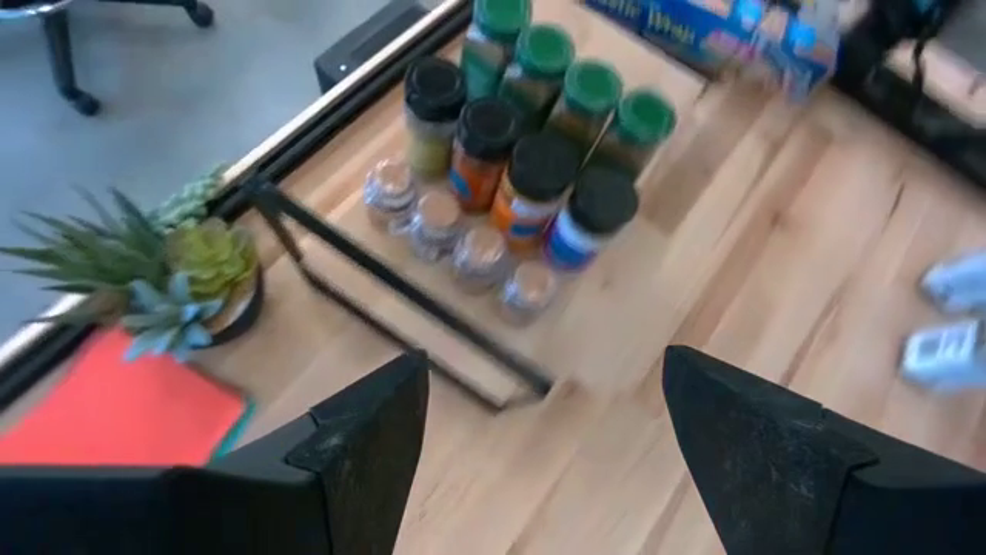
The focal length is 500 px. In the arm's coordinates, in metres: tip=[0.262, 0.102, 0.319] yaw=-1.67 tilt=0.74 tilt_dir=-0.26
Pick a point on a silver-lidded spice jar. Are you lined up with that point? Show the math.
Silver-lidded spice jar: pixel (481, 261)
Where the gripper would land if lowered straight down: (453, 449)
Offset right in the image ≈ 0.010 m
Offset up in the image ≈ 0.122 m
Image right, in the arm's axes = (cos(yaw), sin(yaw)) = (cos(-1.67), sin(-1.67)) = (-0.099, -0.995)
Image up, in the arm's axes = (-sin(yaw), cos(yaw)) = (0.995, -0.099)
Move = offset right × image right + offset up × image up = 0.010 × (-0.099, -0.995) + 0.122 × (0.995, -0.099) = (0.120, -0.022) m
New position = tip + move = (0.262, 0.102) + (0.120, -0.022) = (0.382, 0.080) m
Length of the move = √(0.120² + (-0.022)²) = 0.122 m
Lined up (within 0.02 m)? 0.122 ≥ 0.02, so no
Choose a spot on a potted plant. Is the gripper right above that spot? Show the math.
Potted plant: pixel (165, 276)
Where the gripper would land if lowered straight down: (453, 449)
Offset right in the image ≈ -0.207 m
Offset up in the image ≈ 0.106 m
Image right, in the arm's axes = (cos(yaw), sin(yaw)) = (cos(-1.67), sin(-1.67)) = (-0.099, -0.995)
Image up, in the arm's axes = (-sin(yaw), cos(yaw)) = (0.995, -0.099)
Move = offset right × image right + offset up × image up = -0.207 × (-0.099, -0.995) + 0.106 × (0.995, -0.099) = (0.126, 0.195) m
New position = tip + move = (0.262, 0.102) + (0.126, 0.195) = (0.388, 0.297) m
Length of the move = √(0.126² + 0.195²) = 0.232 m
Lined up (within 0.02 m)? 0.232 ≥ 0.02, so no
